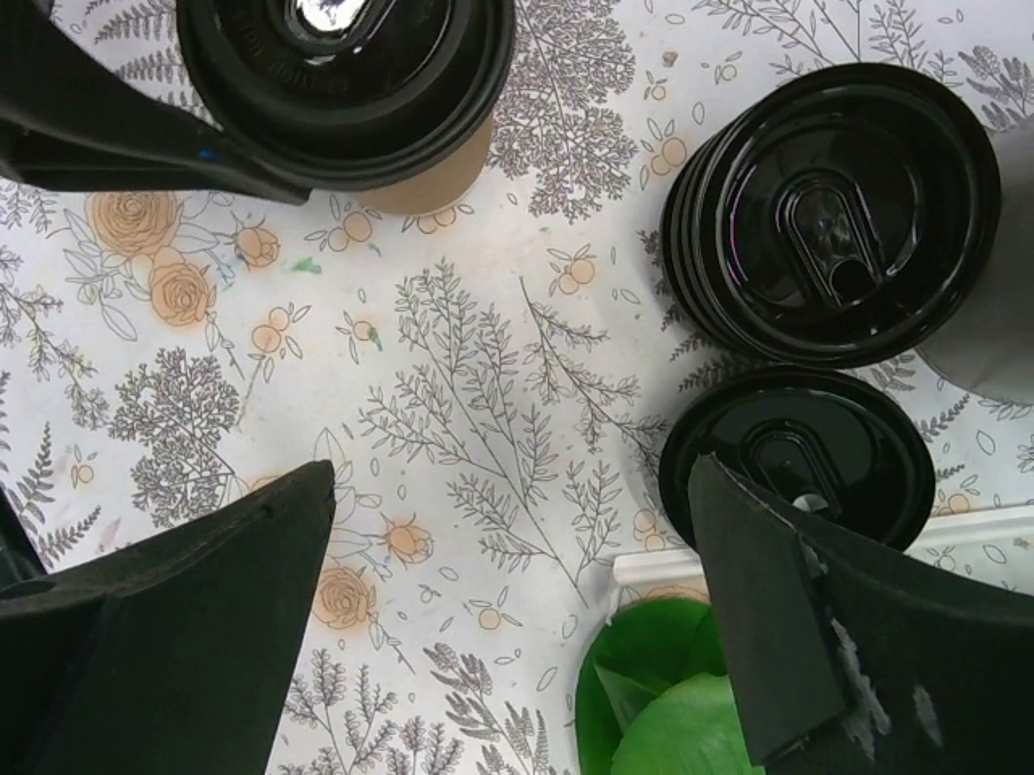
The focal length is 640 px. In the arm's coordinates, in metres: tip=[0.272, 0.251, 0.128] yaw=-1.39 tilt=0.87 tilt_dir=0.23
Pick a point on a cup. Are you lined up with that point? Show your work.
Cup: at (364, 97)
Going straight down, the gripper lands at: (532, 439)
Gap right in the image ≈ -0.039 m
Gap up in the image ≈ 0.094 m
Image right, in the arm's axes = (cos(yaw), sin(yaw)) = (cos(-1.39), sin(-1.39)) = (0.180, -0.984)
Image up, in the arm's axes = (-sin(yaw), cos(yaw)) = (0.984, 0.180)
Move = gap right × image right + gap up × image up = -0.039 × (0.180, -0.984) + 0.094 × (0.984, 0.180) = (0.085, 0.055) m
Target = tip + move = (0.272, 0.251) + (0.085, 0.055) = (0.357, 0.306) m
Distance to move = √(0.085² + 0.055²) = 0.101 m
Lined up (within 0.02 m)? 0.101 ≥ 0.02, so no
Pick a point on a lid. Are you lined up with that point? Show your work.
Lid: at (819, 439)
Going straight down, the gripper lands at: (532, 439)
Gap right in the image ≈ 0.107 m
Gap up in the image ≈ 0.002 m
Image right, in the arm's axes = (cos(yaw), sin(yaw)) = (cos(-1.39), sin(-1.39)) = (0.180, -0.984)
Image up, in the arm's axes = (-sin(yaw), cos(yaw)) = (0.984, 0.180)
Move = gap right × image right + gap up × image up = 0.107 × (0.180, -0.984) + 0.002 × (0.984, 0.180) = (0.021, -0.105) m
Target = tip + move = (0.272, 0.251) + (0.021, -0.105) = (0.293, 0.146) m
Distance to move = √(0.021² + (-0.105)²) = 0.107 m
Lined up (within 0.02 m)? 0.107 ≥ 0.02, so no
